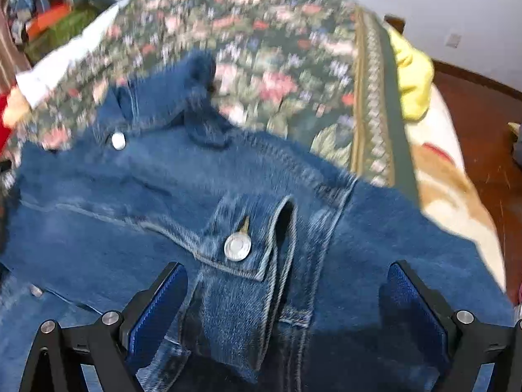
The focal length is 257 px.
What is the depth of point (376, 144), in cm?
22.9
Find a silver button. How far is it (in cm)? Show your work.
Position in the image: (237, 246)
Opposite edges: (231, 233), (244, 259)
Size in the image = sqrt((244 - 231)^2 + (259 - 233)^2) = 29 px
Real size: about 1.7 cm
Distance from the camera = focal length * real size / size in the image = 257 * 1.7 / 29 = 15.1 cm
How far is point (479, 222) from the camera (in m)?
0.214
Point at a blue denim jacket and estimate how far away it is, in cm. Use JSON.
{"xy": [209, 226], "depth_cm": 15.6}
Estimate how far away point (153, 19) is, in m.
0.455
